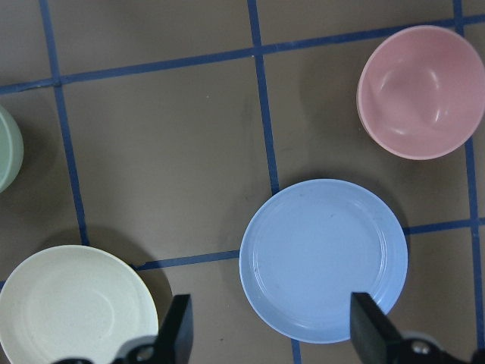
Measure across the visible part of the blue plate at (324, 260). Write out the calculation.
True size ~ 21.5 cm
Opposite edges: (251, 306), (393, 213)
Size in the image = sqrt((393 - 251)**2 + (306 - 213)**2) = 170 px
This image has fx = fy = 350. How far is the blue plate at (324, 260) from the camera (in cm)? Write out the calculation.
Depth = focal length * true size / size in the image = 350 * 21.5 / 170 = 44.3 cm
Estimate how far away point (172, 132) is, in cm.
45.5
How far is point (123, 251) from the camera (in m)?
0.464
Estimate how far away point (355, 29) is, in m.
0.445
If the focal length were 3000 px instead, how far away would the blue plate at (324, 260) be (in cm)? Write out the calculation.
Depth = focal length * true size / size in the image = 3000 * 21.5 / 170 = 379.4 cm
